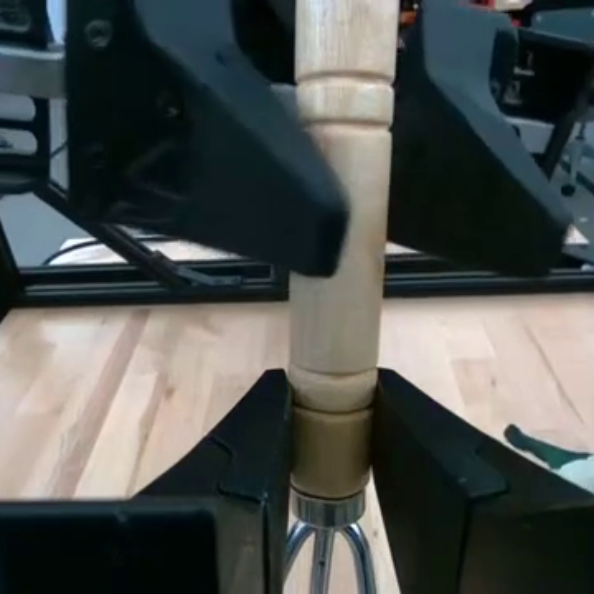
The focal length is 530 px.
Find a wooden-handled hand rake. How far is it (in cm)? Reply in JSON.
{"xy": [350, 322], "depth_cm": 9.3}
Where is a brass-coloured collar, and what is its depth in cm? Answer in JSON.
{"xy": [332, 444], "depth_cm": 9.6}
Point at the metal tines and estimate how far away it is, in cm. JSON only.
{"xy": [320, 561], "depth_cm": 10.8}
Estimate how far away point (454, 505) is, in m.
0.06
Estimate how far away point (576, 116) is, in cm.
16.4
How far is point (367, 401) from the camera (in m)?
0.10
